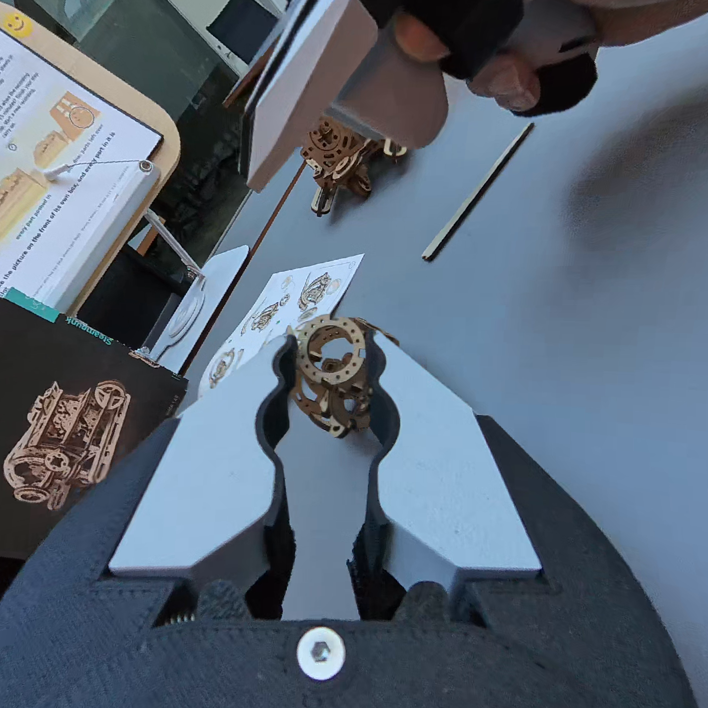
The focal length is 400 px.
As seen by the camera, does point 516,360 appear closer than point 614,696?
No

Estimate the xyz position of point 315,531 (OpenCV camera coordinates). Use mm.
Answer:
(-19, 87, 191)

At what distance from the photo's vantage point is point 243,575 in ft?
0.224

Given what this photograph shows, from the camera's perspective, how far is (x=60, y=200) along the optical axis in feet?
1.280

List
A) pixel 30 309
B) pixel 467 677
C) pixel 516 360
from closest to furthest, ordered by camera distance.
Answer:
pixel 467 677, pixel 516 360, pixel 30 309

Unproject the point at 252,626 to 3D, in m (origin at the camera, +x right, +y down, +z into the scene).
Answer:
(-0.013, 0.036, 0.050)

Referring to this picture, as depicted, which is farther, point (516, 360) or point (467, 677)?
point (516, 360)

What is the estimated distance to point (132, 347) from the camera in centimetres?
123.5

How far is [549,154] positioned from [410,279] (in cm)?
9.4

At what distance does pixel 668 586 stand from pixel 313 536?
136mm

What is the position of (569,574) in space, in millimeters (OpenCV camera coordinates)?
(33, 34, 63)

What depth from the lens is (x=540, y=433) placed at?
0.146 m

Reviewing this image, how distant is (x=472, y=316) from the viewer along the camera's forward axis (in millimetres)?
199

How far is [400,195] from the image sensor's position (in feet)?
1.017

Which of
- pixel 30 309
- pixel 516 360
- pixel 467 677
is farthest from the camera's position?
pixel 30 309

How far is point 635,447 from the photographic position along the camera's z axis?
125 mm

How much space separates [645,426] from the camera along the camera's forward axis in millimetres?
126

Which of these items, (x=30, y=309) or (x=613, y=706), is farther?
(x=30, y=309)

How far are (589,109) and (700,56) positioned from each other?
0.138ft

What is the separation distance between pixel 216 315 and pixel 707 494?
45.8 centimetres

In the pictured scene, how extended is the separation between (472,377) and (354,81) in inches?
4.76

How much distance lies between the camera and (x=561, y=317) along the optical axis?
0.166 m
